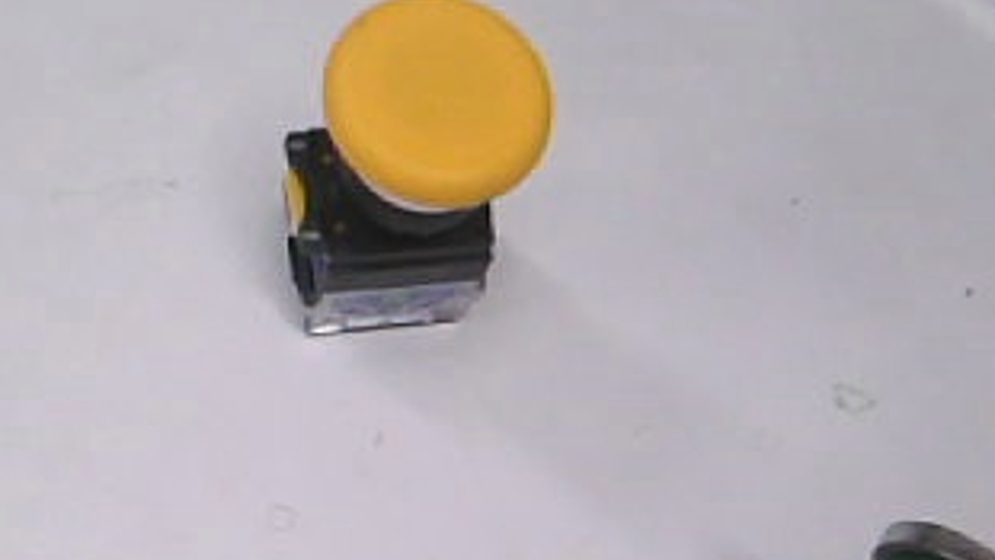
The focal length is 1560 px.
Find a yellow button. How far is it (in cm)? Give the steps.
Pixel: (436, 88)
Endpoints: (356, 20), (517, 181)
Size in pixels = sqrt((517 - 356)^2 + (181 - 20)^2) = 228 px
Real size: about 3.7 cm
Depth = focal length * real size / size in pixels = 1560 * 3.7 / 228 = 25.3 cm
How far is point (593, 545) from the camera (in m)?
0.32
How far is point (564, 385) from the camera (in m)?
0.33
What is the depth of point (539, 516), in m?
0.32
